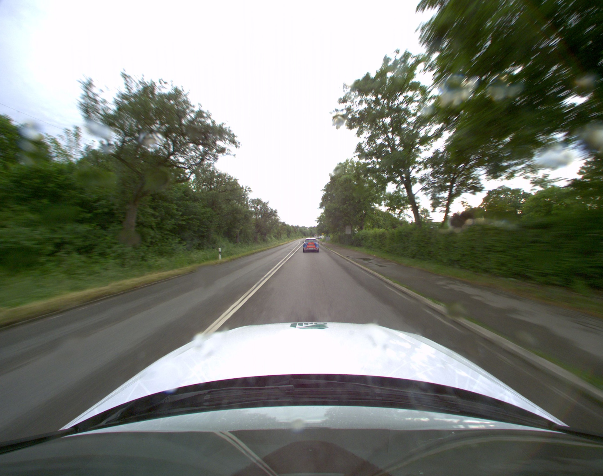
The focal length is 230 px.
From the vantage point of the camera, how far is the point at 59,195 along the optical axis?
36.5 ft

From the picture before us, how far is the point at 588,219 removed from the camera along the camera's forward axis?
5.05 meters

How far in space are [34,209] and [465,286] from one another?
17614 mm

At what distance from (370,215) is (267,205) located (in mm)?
22863

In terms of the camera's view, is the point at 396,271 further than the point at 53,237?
No

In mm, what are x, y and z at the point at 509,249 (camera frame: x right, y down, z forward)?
(6394, 401, 7082)

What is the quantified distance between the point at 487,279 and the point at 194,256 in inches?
651

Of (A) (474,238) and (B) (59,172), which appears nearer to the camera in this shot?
(A) (474,238)

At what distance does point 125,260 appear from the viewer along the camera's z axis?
11.5 meters

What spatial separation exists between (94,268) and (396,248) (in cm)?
1707

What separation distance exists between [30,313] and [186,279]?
445cm

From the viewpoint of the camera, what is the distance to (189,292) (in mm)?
6535

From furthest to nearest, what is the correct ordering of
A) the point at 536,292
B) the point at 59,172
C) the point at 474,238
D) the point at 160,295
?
the point at 59,172
the point at 474,238
the point at 160,295
the point at 536,292

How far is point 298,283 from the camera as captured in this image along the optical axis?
7.24 m

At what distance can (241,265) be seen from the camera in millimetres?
12976

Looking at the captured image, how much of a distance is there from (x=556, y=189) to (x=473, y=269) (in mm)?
3478

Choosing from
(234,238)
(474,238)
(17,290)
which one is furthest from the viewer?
(234,238)

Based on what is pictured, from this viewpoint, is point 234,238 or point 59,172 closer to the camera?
point 59,172

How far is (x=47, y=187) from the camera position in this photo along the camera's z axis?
34.8 ft

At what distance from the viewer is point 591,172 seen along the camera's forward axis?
619cm

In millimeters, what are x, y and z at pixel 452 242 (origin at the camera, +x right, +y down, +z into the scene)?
(6440, 268, 9915)

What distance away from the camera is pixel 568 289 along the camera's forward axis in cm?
543

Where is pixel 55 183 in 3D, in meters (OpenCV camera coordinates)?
(-12.20, -2.57, 10.98)
